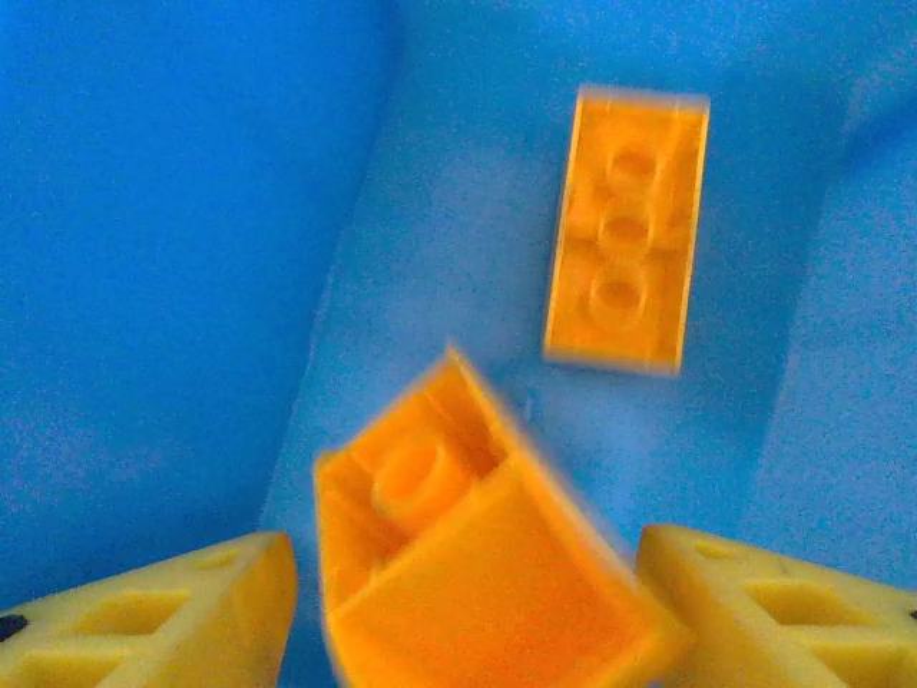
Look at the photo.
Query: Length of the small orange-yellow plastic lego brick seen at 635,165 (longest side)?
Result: about 6.6 centimeters
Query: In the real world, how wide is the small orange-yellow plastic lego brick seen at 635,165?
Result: about 3.2 centimeters
